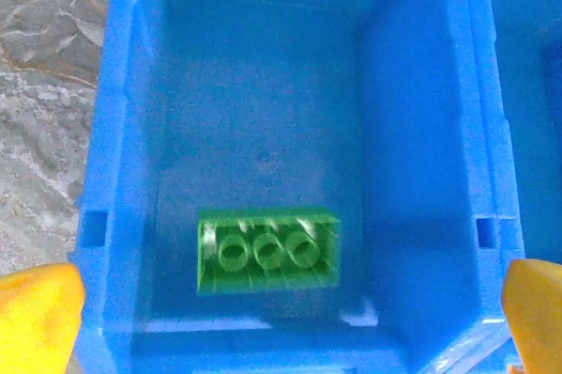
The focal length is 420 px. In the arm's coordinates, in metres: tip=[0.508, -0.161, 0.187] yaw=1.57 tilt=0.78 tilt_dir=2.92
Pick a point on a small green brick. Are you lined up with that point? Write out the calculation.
Small green brick: pixel (254, 250)
Spot straight below the gripper: (243, 275)
Gap right in the image ≈ 0.004 m
Gap up in the image ≈ 0.011 m
Image right, in the arm's axes = (cos(yaw), sin(yaw)) = (cos(1.57), sin(1.57)) = (0.001, 1.000)
Image up, in the arm's axes = (-sin(yaw), cos(yaw)) = (-1.000, 0.001)
Move = gap right × image right + gap up × image up = 0.004 × (0.001, 1.000) + 0.011 × (-1.000, 0.001) = (-0.011, 0.004) m
New position = tip + move = (0.508, -0.161) + (-0.011, 0.004) = (0.497, -0.157) m
Length of the move = √((-0.011)² + 0.004²) = 0.012 m
Lined up (within 0.02 m)? 0.012 < 0.02, so yes
